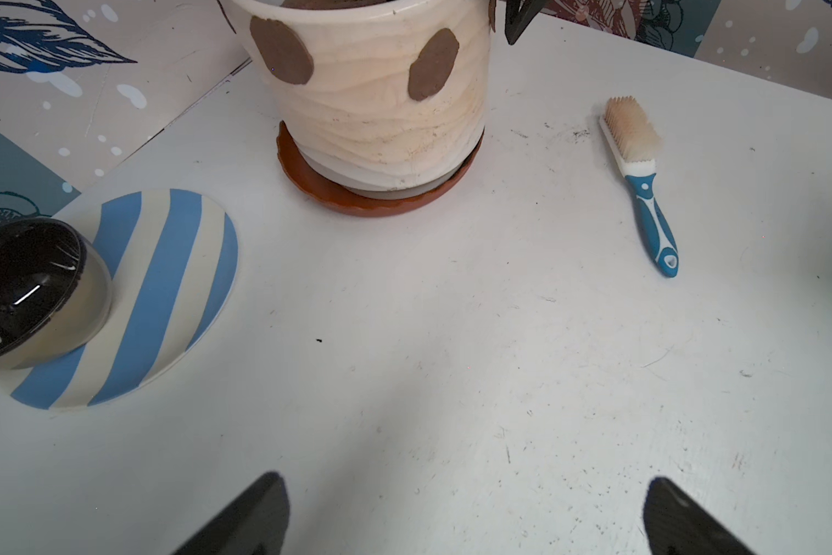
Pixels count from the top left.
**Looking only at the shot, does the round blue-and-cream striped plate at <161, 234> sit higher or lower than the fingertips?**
The round blue-and-cream striped plate at <161, 234> is higher in the shot.

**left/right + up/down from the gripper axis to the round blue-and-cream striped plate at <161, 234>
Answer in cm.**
The alignment correction needed for the round blue-and-cream striped plate at <161, 234> in the tool frame is 29.5 cm to the left and 3.6 cm down.

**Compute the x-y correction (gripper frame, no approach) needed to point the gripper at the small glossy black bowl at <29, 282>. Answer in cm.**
The alignment correction needed for the small glossy black bowl at <29, 282> in the end effector's frame is 35.3 cm to the left and 4.7 cm down.

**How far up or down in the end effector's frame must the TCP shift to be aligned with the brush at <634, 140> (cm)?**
The gripper's vertical error to the brush at <634, 140>, expressed in its own frame, is 4.0 cm up.

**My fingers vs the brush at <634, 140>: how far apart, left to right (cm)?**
The side-to-side move that centers the gripper on the brush at <634, 140> is 16.1 cm to the right.

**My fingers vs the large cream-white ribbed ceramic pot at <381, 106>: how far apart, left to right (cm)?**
The side-to-side move that centers the gripper on the large cream-white ribbed ceramic pot at <381, 106> is 5.9 cm to the left.

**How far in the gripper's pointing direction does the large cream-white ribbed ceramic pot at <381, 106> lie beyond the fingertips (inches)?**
The approach-axis offset between the TCP and the large cream-white ribbed ceramic pot at <381, 106> is 8.4 in.

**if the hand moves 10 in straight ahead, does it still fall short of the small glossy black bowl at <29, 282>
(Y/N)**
N.

